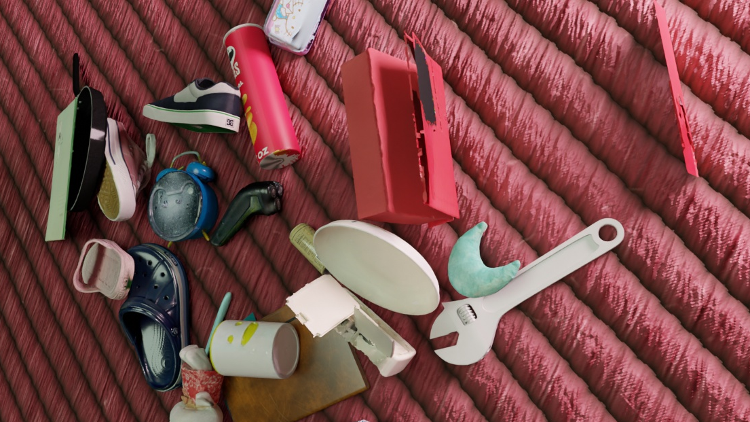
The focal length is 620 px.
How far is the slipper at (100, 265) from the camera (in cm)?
105.7
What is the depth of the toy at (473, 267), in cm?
78.9
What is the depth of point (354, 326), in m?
0.754
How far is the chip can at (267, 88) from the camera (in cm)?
97.0
